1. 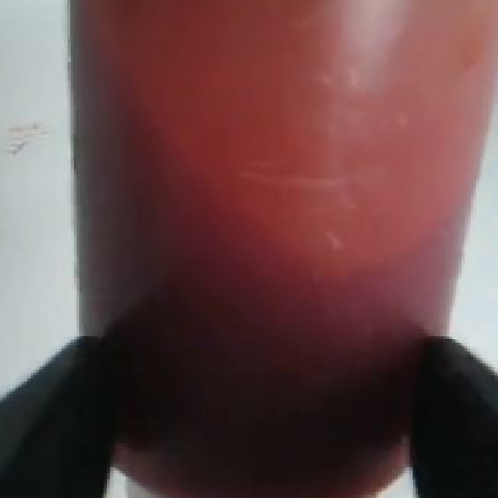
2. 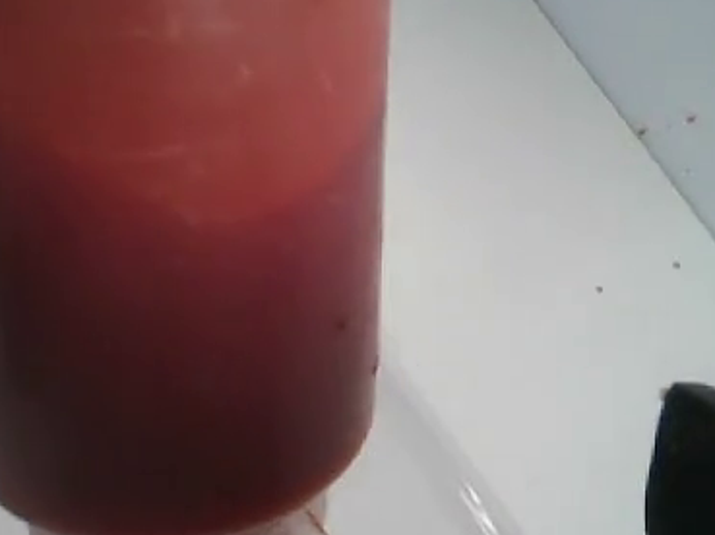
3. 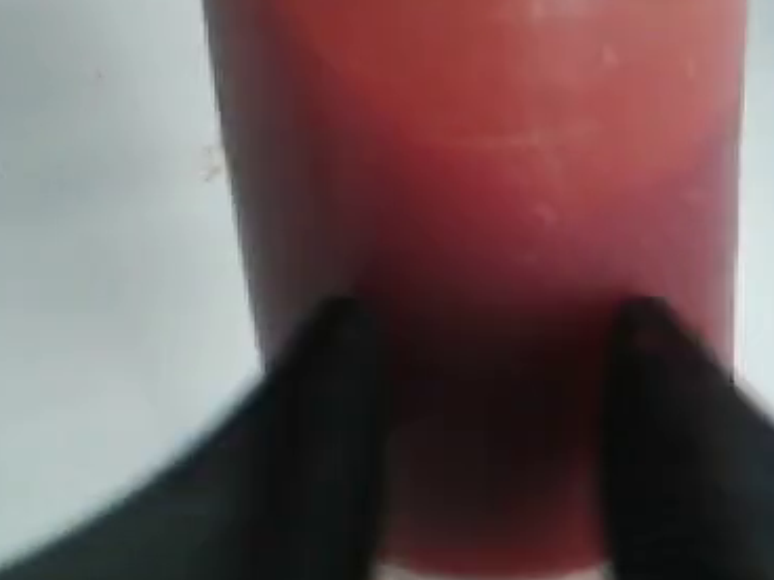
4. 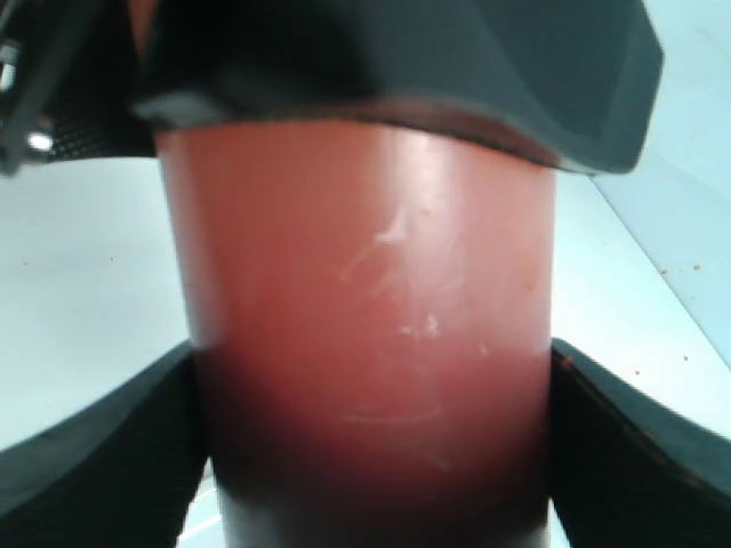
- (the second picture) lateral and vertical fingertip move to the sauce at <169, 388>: 0.9 cm left, 2.5 cm up.
